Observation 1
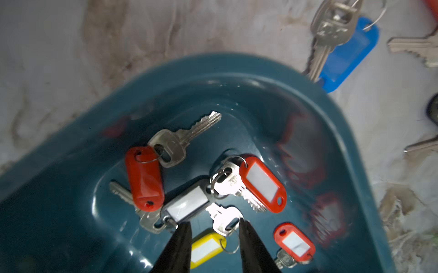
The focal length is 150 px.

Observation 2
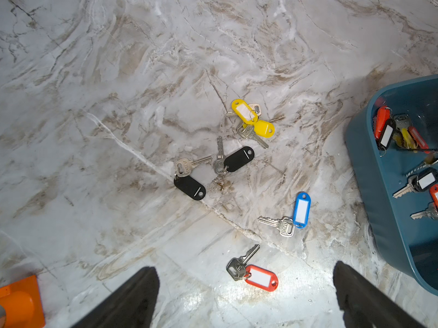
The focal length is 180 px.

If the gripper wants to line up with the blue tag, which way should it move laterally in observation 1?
Right.
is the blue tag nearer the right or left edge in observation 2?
Right.
